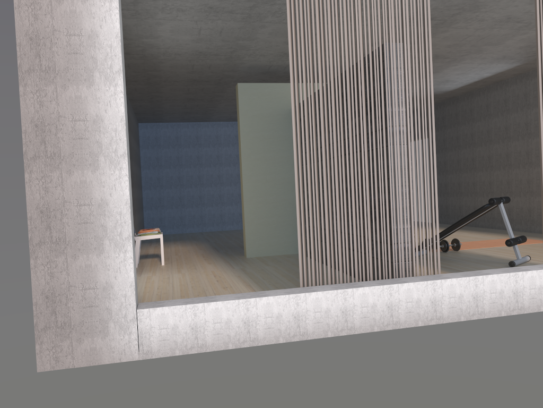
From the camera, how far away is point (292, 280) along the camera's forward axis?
494cm

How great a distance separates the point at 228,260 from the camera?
263 inches

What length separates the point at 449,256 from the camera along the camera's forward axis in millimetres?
6020

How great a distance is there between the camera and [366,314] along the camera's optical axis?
126 inches

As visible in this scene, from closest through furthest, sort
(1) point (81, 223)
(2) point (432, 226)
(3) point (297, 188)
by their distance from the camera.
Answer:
1. (1) point (81, 223)
2. (3) point (297, 188)
3. (2) point (432, 226)

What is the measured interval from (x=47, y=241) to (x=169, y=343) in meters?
0.95

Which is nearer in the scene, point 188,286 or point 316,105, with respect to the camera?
point 316,105

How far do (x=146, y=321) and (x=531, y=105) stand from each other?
770cm

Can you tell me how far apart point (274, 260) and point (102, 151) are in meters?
3.90

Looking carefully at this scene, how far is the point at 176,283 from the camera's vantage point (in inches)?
200

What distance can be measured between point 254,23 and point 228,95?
3.76 meters

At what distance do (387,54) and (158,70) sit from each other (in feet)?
14.0

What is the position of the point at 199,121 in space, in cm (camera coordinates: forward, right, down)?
(1179, -182, -205)

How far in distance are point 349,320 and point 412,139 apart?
4.58 ft

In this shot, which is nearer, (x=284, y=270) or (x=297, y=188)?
(x=297, y=188)

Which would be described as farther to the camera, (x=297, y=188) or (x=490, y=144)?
(x=490, y=144)

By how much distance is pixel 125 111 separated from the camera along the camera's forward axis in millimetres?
2878

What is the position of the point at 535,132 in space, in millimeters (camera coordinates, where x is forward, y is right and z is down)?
(7977, 4475, -1219)

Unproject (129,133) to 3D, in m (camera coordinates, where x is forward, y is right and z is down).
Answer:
(8.31, -2.51, -1.24)

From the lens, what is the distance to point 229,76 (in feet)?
24.1

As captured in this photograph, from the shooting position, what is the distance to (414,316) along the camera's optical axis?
3.28 metres

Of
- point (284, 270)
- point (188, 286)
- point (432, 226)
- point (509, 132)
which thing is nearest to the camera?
point (432, 226)

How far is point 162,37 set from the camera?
540 centimetres
